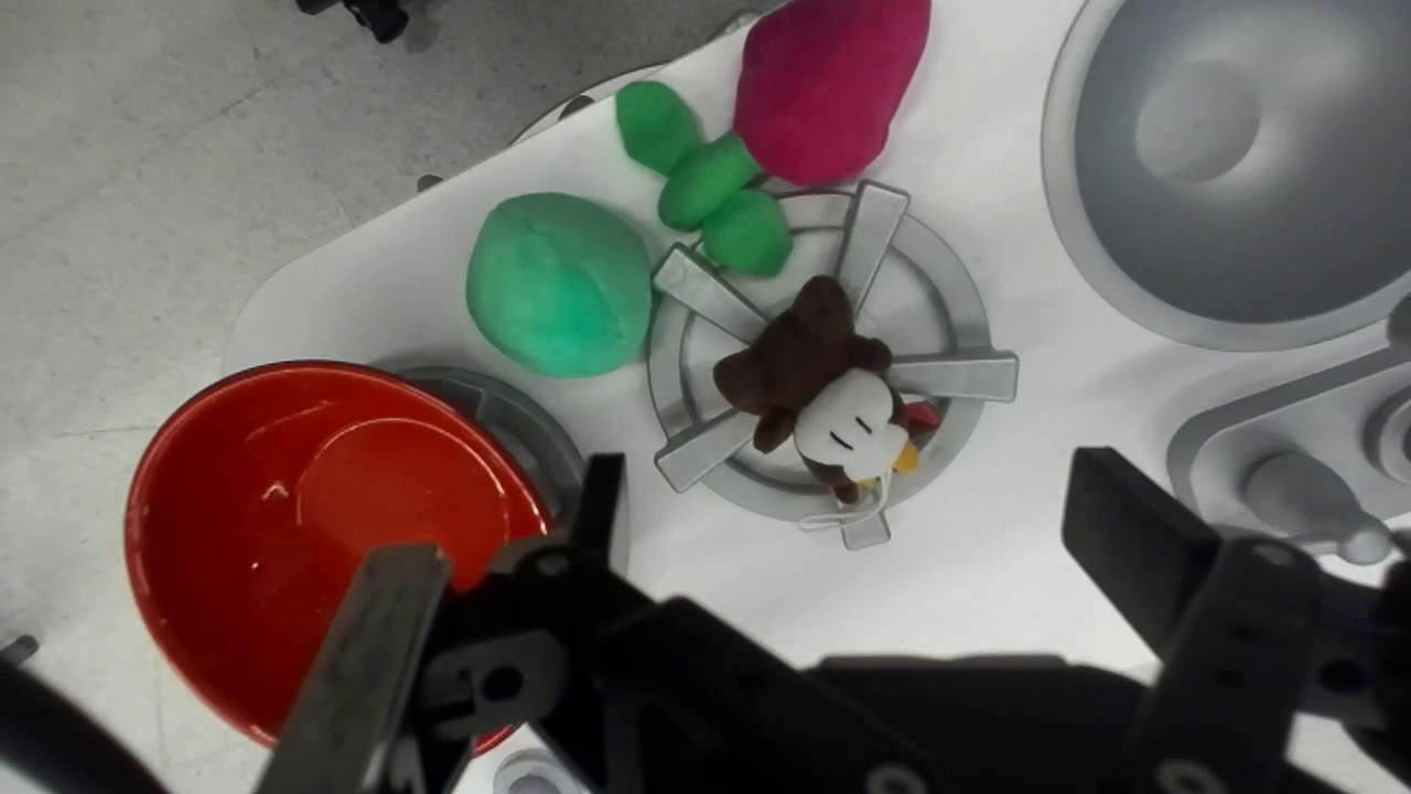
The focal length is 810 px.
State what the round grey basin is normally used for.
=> Washing dishes or hands.
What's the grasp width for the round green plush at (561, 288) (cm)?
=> 6.6
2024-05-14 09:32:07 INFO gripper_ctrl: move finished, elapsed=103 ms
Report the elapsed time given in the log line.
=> The elapsed time was 103 ms.
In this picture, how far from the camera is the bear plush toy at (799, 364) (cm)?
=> 28.3
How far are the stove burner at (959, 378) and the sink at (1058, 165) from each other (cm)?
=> 8.5
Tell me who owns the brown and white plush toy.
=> Can't tell from the photo.
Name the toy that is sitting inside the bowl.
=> None; the bowl is empty.
